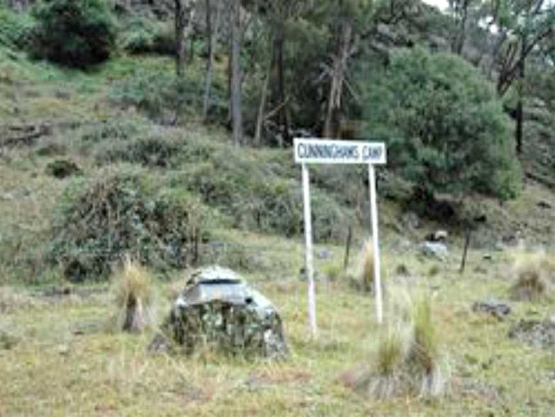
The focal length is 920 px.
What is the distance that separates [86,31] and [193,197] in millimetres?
17966

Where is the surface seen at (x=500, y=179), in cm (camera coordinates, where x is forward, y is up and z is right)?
(2575, 80, 620)

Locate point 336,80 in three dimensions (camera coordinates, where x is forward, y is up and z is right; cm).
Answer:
(2788, 386, 179)

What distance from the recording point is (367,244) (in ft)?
41.9

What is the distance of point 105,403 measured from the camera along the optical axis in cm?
600

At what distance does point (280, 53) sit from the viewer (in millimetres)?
27969

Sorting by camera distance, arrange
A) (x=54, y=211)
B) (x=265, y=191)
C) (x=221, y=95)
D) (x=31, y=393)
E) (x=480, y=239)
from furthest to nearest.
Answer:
(x=221, y=95)
(x=480, y=239)
(x=265, y=191)
(x=54, y=211)
(x=31, y=393)

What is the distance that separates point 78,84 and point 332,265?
1748 centimetres

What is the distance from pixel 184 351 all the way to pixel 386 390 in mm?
1709

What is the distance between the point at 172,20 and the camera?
3731cm

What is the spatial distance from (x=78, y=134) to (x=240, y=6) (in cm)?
912

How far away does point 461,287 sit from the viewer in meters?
13.0

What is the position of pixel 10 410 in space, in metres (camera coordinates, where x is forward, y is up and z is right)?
(5.89, -1.28, -1.70)

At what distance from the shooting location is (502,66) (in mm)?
36500

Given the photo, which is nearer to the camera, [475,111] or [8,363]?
[8,363]

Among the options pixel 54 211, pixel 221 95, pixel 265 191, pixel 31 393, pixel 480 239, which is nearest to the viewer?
pixel 31 393

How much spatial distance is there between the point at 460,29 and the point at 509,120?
8.83 meters

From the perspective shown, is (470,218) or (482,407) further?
(470,218)

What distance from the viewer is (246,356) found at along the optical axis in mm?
7258

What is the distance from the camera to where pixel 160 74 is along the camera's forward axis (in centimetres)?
3008

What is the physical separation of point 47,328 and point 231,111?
19.5 m

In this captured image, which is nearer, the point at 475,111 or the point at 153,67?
the point at 475,111

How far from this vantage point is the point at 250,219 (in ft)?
57.3
